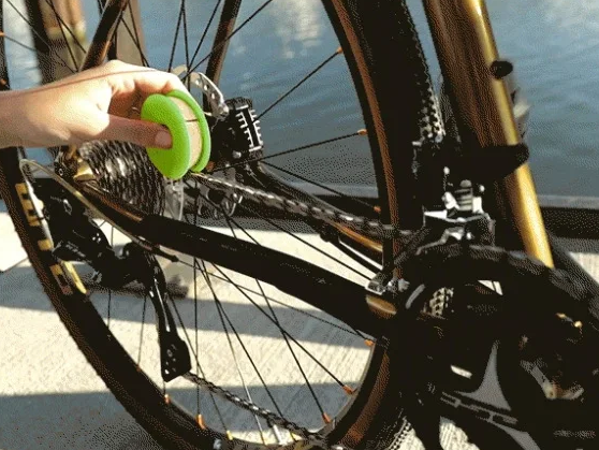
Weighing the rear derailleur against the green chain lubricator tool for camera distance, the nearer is the green chain lubricator tool.
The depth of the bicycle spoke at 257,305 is 1.182 m.
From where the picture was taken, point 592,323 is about 0.753 m away.
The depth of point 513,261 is 0.770 m.
